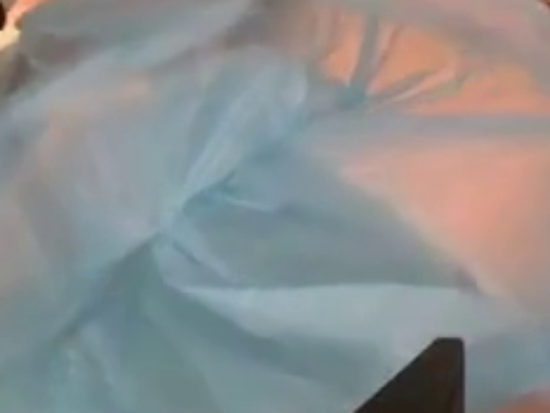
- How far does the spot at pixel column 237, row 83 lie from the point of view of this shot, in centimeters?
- About 19.6 centimeters
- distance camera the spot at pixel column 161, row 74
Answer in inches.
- About 8.0 inches
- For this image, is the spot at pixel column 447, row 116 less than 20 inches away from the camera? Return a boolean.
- True
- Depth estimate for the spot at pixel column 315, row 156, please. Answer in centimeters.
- About 18.3 centimeters
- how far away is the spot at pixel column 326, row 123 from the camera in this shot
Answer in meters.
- About 0.189 meters
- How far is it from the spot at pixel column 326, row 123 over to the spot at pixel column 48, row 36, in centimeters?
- About 8.4 centimeters
